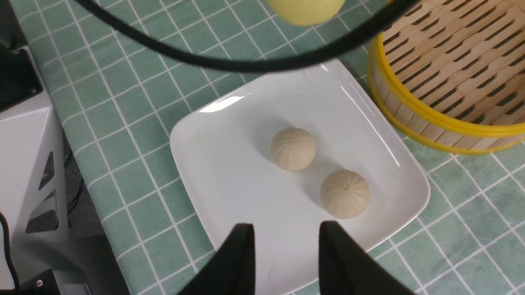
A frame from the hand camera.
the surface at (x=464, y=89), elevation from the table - 2.8 cm.
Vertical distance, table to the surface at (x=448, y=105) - 2.8 cm.
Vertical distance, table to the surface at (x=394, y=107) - 3.4 cm.
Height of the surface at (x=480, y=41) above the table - 2.8 cm.
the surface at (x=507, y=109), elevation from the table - 2.7 cm.
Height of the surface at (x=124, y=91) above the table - 0.0 cm.
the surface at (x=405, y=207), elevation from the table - 1.7 cm.
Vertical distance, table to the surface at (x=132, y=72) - 0.0 cm.
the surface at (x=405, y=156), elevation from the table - 2.1 cm.
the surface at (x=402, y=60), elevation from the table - 2.8 cm.
